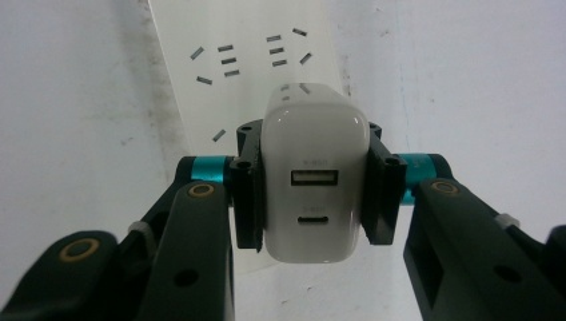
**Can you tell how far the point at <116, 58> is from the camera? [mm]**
Maybe 165 mm.

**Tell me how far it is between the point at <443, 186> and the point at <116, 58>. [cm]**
The distance is about 17.7 cm.

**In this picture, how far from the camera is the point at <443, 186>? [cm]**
Depth: 6.8 cm.

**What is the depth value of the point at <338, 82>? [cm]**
The depth is 15.7 cm.

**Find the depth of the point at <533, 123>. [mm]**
The camera is 217 mm from the point at <533, 123>.

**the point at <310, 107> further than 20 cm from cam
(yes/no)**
no

